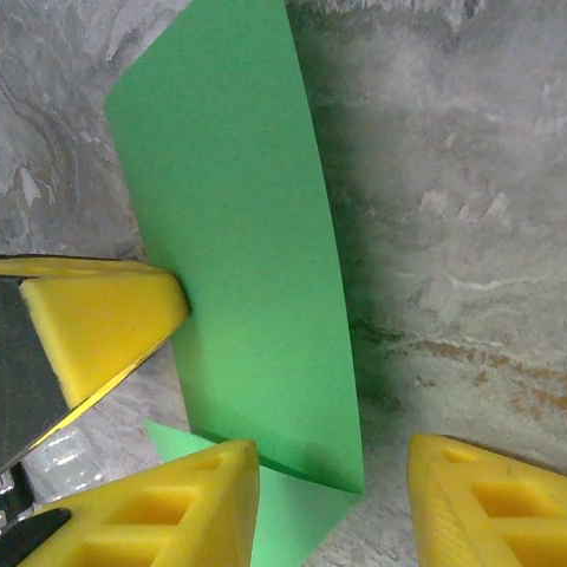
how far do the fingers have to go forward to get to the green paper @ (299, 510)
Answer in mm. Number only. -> 19
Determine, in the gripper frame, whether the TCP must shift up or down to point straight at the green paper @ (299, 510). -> down
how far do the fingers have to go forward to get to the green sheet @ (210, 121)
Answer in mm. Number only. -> 46
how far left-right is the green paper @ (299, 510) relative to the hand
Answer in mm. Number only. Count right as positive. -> -9
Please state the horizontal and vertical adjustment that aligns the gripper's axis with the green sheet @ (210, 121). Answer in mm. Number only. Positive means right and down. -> -29, -60
